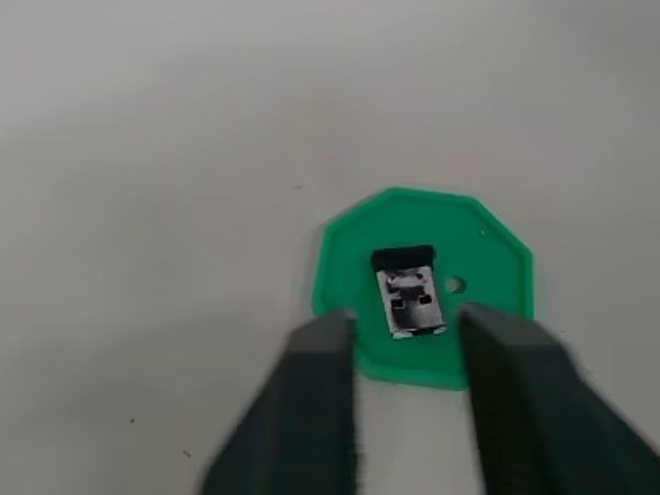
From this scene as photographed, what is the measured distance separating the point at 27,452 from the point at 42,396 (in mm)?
11

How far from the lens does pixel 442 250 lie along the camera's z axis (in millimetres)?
145

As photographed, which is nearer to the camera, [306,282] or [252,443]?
[252,443]

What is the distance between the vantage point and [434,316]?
0.438ft

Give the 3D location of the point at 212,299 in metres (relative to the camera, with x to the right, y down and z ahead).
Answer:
(-0.025, 0.011, 0.141)

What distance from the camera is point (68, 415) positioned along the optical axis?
126mm

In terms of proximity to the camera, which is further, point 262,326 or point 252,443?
point 262,326

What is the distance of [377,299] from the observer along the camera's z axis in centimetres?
13.9

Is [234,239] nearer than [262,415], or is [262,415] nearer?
[262,415]

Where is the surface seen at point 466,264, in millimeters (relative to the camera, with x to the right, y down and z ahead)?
(29, 4, 143)

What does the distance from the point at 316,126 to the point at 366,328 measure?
0.197 feet

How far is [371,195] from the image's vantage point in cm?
15.7

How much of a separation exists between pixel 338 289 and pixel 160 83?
8.0cm

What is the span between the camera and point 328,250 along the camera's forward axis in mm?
146

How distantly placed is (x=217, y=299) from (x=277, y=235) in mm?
21

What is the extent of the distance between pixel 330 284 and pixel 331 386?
0.066 meters

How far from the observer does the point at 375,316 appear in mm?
136

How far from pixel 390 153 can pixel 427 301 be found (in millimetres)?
44

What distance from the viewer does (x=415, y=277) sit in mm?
138

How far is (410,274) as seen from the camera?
13.9cm

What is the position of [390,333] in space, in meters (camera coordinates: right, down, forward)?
(0.012, 0.017, 0.133)
